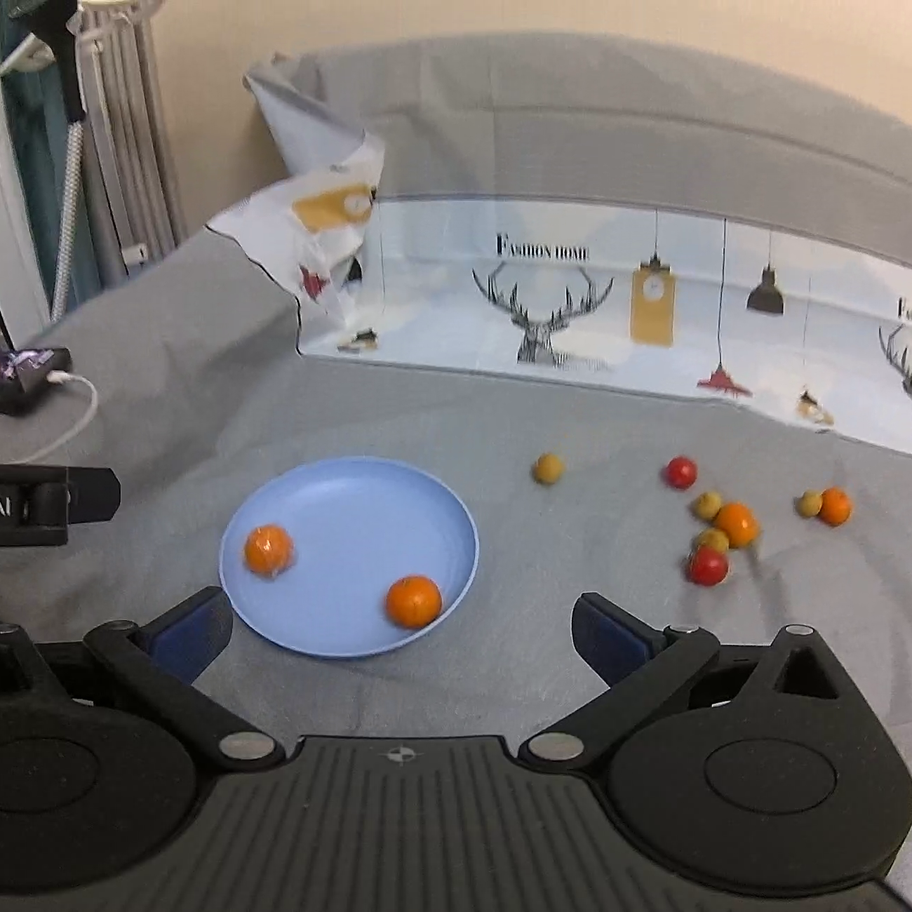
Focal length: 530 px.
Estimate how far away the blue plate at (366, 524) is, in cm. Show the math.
Real span: about 19.7 cm
Edge pixels: (219, 557), (478, 557)
Span in the image = 478 - 219 = 259 px
Distance from the camera = focal length * real span / span in the image = 530 * 19.7 / 259 = 40.3 cm
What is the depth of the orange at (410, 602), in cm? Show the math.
Real span: about 3.8 cm
Edge pixels: (386, 602), (441, 602)
Span in the image = 441 - 386 = 55 px
Distance from the camera = focal length * real span / span in the image = 530 * 3.8 / 55 = 36.6 cm
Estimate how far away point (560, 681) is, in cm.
31.8
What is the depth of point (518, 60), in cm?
52.8
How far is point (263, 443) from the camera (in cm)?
53.0
